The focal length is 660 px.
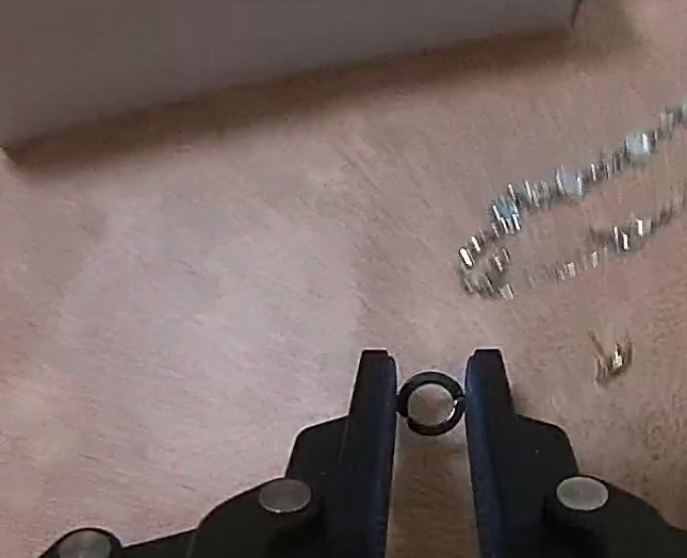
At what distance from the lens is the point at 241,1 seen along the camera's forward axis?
144 millimetres

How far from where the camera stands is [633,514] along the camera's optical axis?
0.071 m

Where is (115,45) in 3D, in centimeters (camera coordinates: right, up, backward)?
(-5.9, 5.6, -14.9)

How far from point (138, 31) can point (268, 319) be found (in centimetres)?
7.8

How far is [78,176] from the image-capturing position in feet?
0.582

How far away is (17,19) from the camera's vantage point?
13.1cm

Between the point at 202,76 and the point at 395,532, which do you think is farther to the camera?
the point at 202,76

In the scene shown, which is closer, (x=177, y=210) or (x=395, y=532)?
(x=395, y=532)

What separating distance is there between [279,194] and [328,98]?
0.102ft

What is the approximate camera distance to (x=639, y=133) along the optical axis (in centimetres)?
16.4

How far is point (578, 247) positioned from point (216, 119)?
10.4 cm

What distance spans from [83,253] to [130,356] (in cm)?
3.2

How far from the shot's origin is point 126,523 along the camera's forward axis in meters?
0.149

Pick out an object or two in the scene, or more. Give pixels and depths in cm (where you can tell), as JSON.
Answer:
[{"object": "small dark ring", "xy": [429, 399]}, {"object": "pink bench cover", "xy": [102, 392], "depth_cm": 15.9}]

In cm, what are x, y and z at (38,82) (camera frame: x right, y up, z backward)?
(-8.3, 4.9, -15.6)

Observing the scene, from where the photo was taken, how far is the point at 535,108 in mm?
169

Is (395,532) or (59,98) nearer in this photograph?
(395,532)

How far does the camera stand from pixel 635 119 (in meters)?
0.165
